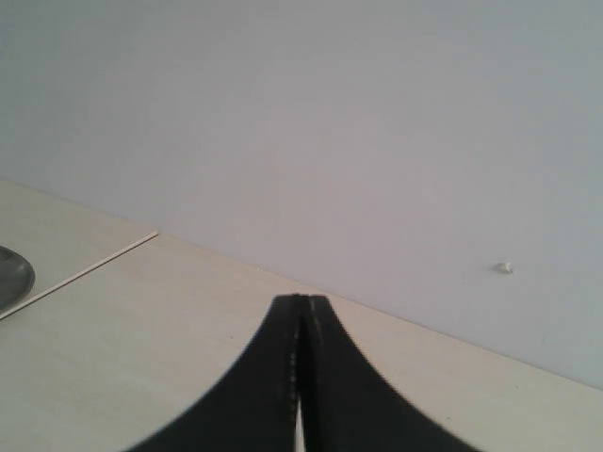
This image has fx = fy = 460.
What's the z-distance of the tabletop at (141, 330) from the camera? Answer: 48.9 cm.
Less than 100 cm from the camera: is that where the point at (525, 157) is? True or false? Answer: True.
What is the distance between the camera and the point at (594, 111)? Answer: 51.4 cm.
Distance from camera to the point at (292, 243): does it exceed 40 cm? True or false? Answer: True.
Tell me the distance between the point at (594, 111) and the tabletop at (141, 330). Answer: 54.3 cm.
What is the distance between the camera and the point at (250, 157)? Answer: 63.8 cm.
